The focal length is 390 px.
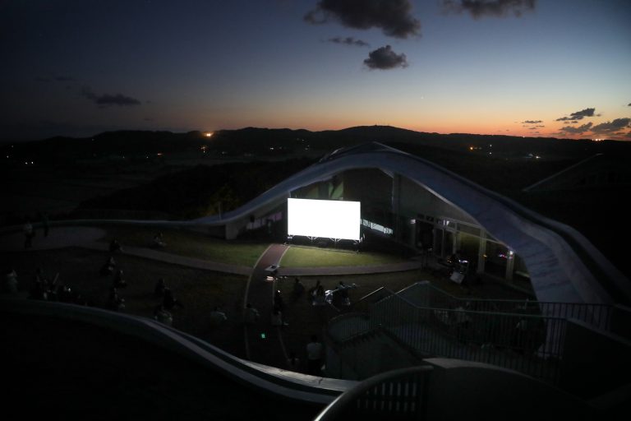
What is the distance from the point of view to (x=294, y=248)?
77.9 ft

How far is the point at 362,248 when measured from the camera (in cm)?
2358

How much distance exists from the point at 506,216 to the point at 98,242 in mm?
20463

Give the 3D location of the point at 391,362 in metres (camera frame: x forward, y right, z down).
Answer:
(8.69, 1.67, 3.34)

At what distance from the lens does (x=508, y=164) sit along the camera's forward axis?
2670 centimetres

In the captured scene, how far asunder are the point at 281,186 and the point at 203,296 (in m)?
11.4

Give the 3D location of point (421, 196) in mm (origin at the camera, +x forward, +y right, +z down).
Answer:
(22062, 5953, -758)

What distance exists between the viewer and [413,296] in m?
10.6

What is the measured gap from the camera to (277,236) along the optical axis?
26.4 metres

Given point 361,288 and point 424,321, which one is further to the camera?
point 361,288

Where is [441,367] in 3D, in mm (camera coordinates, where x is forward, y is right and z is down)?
(4137, 1323, 1650)

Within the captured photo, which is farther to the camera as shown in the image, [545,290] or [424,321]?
[545,290]

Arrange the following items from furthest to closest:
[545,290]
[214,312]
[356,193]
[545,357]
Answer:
[356,193] > [214,312] > [545,290] > [545,357]

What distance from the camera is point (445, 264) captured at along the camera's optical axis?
19875 millimetres

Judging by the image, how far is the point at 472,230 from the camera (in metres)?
19.1

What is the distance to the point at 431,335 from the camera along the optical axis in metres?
8.44

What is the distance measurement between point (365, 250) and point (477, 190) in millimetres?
7892

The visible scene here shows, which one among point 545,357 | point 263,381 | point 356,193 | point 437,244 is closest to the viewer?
point 263,381

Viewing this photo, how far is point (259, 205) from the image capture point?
1014 inches

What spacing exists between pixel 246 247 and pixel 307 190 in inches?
254

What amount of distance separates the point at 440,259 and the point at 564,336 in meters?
14.3

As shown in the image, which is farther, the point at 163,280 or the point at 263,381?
the point at 163,280

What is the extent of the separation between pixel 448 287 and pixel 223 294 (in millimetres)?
9535
